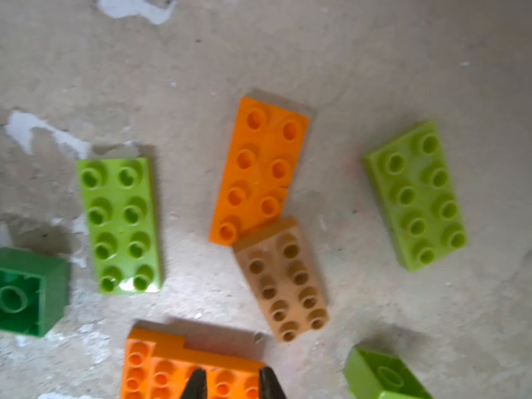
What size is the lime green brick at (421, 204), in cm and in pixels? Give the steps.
Actual size ~ 6.3 cm
Edges: (397, 137), (440, 258)
Size in the image = sqrt((440 - 397)**2 + (258 - 137)**2) = 128 px
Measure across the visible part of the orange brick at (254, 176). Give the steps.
Actual size ~ 3.0 cm
Edges: (225, 168), (288, 187)
Size in the image = sqrt((288 - 225)**2 + (187 - 168)**2) = 66 px
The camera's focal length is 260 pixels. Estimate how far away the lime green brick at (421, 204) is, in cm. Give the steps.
Depth = focal length * actual size / size in the image = 260 * 6.3 / 128 = 12.8 cm
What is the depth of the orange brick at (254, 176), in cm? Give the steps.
Depth = focal length * actual size / size in the image = 260 * 3.0 / 66 = 11.8 cm
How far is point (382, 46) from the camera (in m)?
0.118
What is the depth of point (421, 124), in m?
0.120
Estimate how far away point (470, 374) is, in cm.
16.9
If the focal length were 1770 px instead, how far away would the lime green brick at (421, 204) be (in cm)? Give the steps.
Depth = focal length * actual size / size in the image = 1770 * 6.3 / 128 = 87.1 cm
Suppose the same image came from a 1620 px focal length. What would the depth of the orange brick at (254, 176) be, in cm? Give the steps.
Depth = focal length * actual size / size in the image = 1620 * 3.0 / 66 = 73.6 cm
